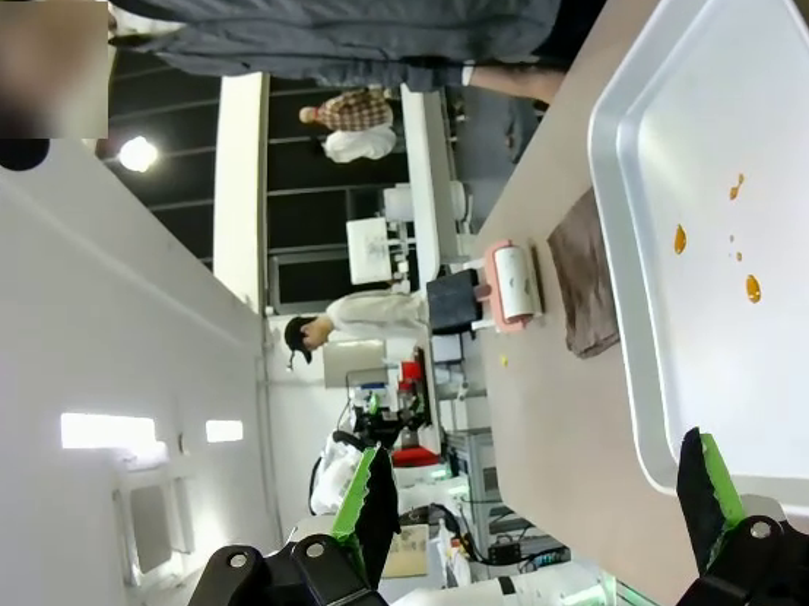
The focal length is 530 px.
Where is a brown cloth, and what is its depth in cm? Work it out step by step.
Pixel: (576, 244)
Edges: (570, 210), (596, 354)
Apparent size = √((596 − 570)² + (354 − 210)²) = 146 px
Physical size ≈ 16.9 cm
Depth = focal length × physical size / apparent size = 530 × 16.9 / 146 = 61.3 cm
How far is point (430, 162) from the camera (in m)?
2.03
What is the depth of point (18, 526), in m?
1.51
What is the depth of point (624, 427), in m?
0.52
